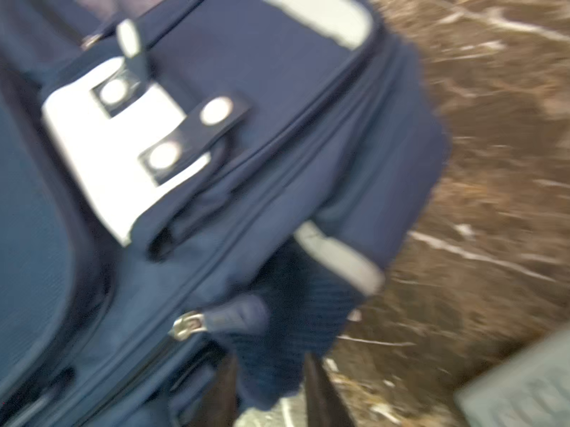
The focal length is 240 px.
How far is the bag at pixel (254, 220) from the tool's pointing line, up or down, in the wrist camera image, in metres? 0.037 metres up
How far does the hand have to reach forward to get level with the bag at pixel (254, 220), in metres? 0.032 metres
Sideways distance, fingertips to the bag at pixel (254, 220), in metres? 0.004 metres to the left
